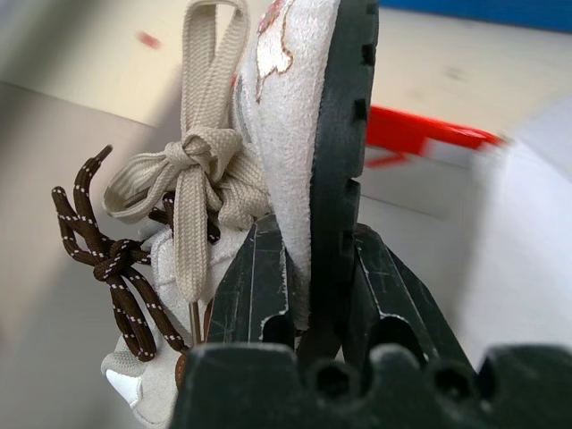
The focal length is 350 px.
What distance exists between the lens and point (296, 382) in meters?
0.052

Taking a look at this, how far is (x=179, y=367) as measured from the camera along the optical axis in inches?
4.70

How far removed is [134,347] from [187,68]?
0.098 metres

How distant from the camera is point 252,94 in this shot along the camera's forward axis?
7.9 centimetres

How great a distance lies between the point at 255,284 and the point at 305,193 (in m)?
0.020

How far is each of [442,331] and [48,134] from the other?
1.015ft

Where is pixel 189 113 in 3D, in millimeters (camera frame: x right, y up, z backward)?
(-30, 32, -113)

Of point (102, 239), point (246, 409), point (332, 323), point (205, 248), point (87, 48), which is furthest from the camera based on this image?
point (87, 48)

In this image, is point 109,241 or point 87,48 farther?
point 87,48

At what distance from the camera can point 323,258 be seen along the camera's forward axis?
2.85 inches

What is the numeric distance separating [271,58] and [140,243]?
0.080m

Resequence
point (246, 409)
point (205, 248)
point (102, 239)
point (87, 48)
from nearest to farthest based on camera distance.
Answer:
point (246, 409) < point (205, 248) < point (102, 239) < point (87, 48)

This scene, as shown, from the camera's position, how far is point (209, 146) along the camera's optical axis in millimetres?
105

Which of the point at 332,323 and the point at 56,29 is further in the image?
the point at 56,29

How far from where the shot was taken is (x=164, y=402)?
12.4 centimetres

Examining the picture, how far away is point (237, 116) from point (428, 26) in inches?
8.55

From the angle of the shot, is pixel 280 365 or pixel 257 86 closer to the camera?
pixel 280 365

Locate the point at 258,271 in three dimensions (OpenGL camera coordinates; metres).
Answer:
(-0.005, -0.011, -0.067)

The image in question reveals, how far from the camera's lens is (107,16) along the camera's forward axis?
0.320 m

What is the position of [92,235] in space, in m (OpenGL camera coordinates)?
(-0.070, -0.008, -0.129)

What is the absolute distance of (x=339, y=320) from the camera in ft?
0.250

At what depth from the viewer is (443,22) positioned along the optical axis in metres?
0.256

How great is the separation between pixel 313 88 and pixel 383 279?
40mm
